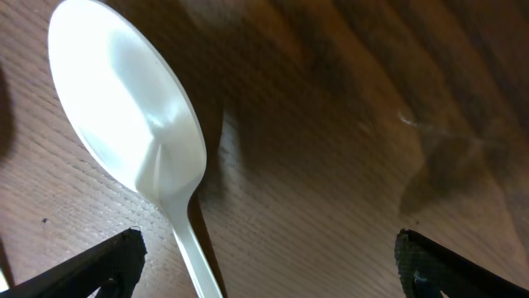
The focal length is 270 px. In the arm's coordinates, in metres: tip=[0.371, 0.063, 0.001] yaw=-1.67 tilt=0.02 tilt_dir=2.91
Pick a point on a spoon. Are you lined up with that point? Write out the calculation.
Spoon: pixel (126, 103)
Where the gripper would land: (264, 217)
Offset right in the picture ≈ -0.040 m
Offset up in the picture ≈ 0.049 m
Picture right, in the arm's axes = (cos(yaw), sin(yaw)) = (cos(-1.67), sin(-1.67)) = (-0.099, -0.995)
Picture up, in the arm's axes = (-sin(yaw), cos(yaw)) = (0.995, -0.099)
Move = offset right × picture right + offset up × picture up = -0.040 × (-0.099, -0.995) + 0.049 × (0.995, -0.099) = (0.053, 0.035) m
Target = tip + move = (0.371, 0.063) + (0.053, 0.035) = (0.424, 0.098) m
Length of the move = √(0.053² + 0.035²) = 0.064 m
Lined up (within 0.02 m)? 0.064 ≥ 0.02, so no
